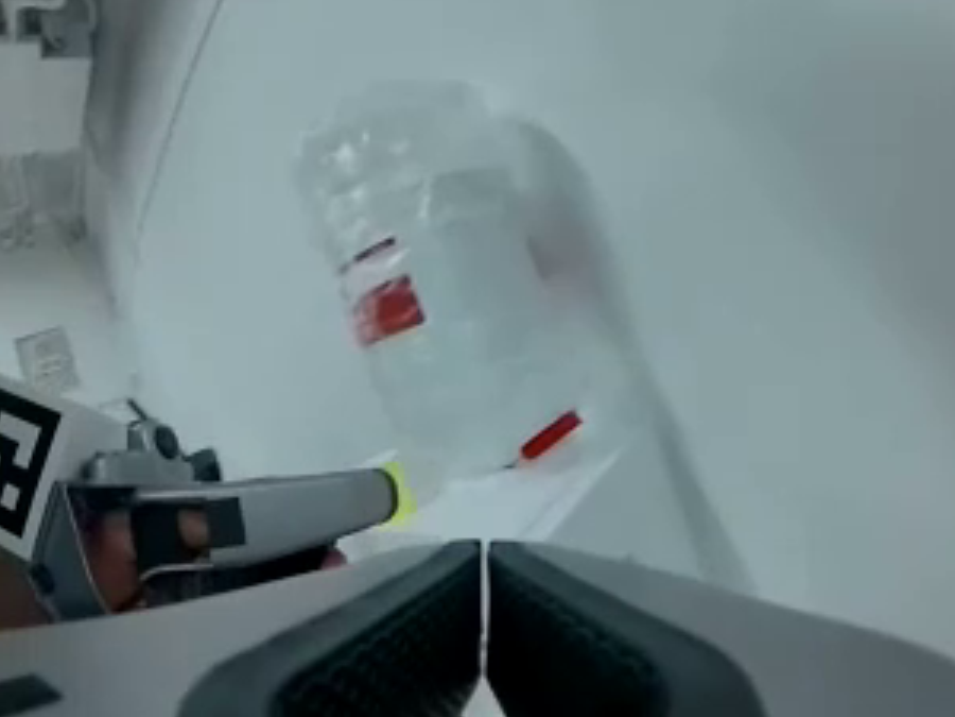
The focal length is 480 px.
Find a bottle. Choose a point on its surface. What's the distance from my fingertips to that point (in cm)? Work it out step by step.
Where the fingertips would meet: pixel (464, 531), depth ~ 10.7 cm
Bottle: pixel (405, 180), depth ~ 51.0 cm
Ahead = object depth - fingertip depth = 51.0 - 10.7 = 40.3 cm
Right of the fingertips ~ -8.9 cm
Down from the fingertips ~ -18.8 cm
Distance = sqrt(ahead**2 + right**2 + down**2) = sqrt(40.3**2 + (-8.9)**2 + (-18.8)**2) = 45.4 cm
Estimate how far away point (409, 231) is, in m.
0.503
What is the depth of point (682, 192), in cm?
51.6
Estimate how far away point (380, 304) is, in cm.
51.7
